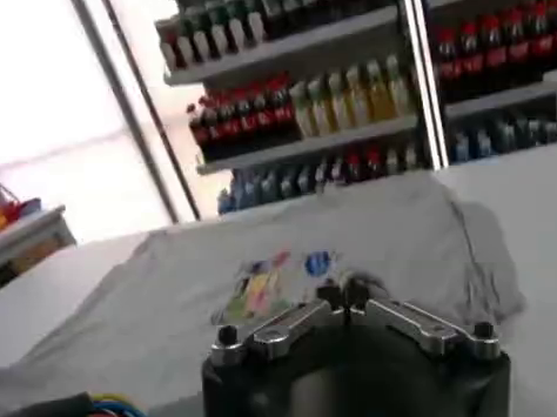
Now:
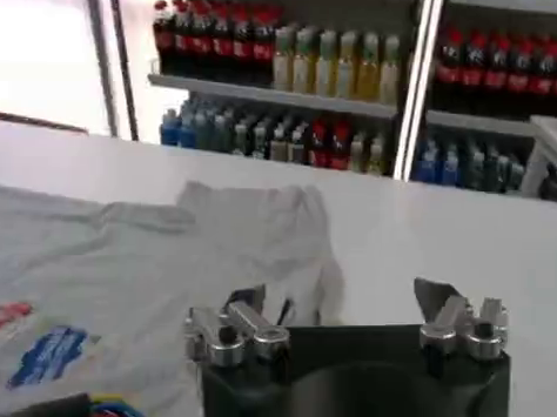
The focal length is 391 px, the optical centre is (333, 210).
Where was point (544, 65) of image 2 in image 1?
[539, 25]
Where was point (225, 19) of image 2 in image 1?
[244, 98]
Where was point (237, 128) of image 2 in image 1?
[283, 186]
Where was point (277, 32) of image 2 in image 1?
[291, 91]
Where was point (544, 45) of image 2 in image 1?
[532, 8]
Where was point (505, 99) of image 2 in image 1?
[513, 69]
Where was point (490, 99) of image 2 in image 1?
[499, 74]
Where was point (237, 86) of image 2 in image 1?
[272, 149]
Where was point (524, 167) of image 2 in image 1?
[556, 123]
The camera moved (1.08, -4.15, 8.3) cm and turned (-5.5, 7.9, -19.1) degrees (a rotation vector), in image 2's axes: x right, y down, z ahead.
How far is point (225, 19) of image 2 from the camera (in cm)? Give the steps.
Match in image 1: (244, 98)
Lens distortion: small
With the camera's turn undone = (244, 98) rotated by (5.5, -7.9, 19.1) degrees = (234, 18)
Disparity in x = 234 − 225 = 9 px, too small to triangulate
Depth by eye ≈ 128.9 cm
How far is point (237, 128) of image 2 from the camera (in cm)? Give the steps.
Match in image 1: (283, 186)
Lens distortion: small
With the camera's turn undone = (283, 186) rotated by (5.5, -7.9, 19.1) degrees = (244, 123)
Disparity in x = 244 − 237 = 7 px, too small to triangulate
Depth by eye ≈ 141.8 cm
